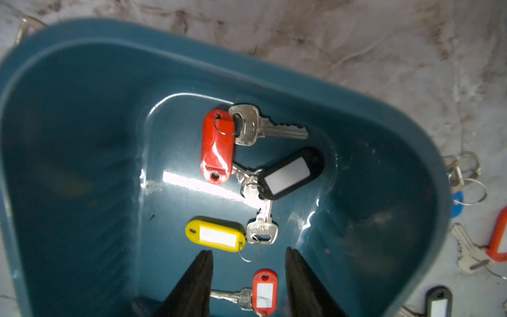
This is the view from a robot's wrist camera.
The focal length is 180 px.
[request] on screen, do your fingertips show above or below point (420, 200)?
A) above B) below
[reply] B
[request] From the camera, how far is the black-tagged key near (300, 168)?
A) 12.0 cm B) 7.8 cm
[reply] A
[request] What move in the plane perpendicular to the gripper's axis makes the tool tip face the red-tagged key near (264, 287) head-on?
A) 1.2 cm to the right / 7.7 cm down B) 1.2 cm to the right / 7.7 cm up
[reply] A
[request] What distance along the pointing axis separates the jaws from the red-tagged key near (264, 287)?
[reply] 3.0 cm
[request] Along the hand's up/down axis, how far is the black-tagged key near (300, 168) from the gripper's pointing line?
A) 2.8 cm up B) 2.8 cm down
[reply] A
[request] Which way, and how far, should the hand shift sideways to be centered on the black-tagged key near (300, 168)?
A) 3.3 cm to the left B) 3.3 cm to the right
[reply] B
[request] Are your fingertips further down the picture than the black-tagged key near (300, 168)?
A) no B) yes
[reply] B
